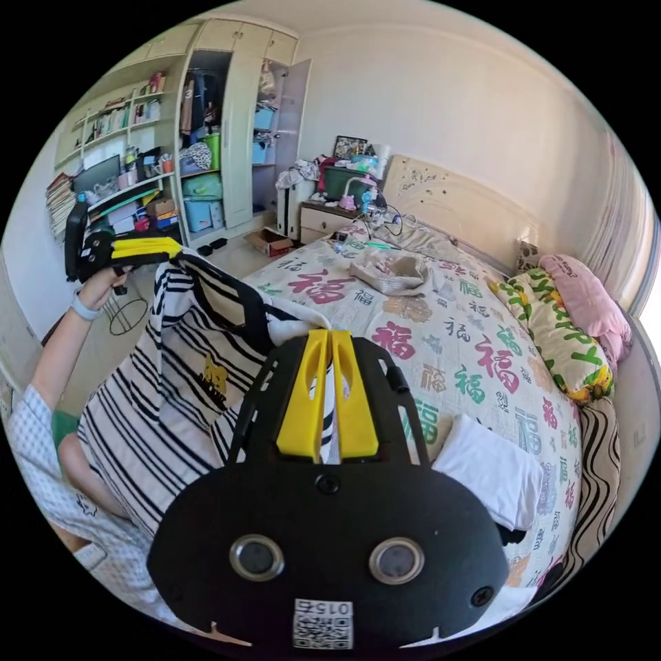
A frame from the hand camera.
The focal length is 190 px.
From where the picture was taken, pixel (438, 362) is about 20 in away.
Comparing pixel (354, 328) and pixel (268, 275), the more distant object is pixel (268, 275).
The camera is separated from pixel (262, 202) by 86 in.
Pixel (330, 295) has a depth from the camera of 26 in.
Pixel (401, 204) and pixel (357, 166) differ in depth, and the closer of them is pixel (357, 166).
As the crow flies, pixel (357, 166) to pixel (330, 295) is 56 in.
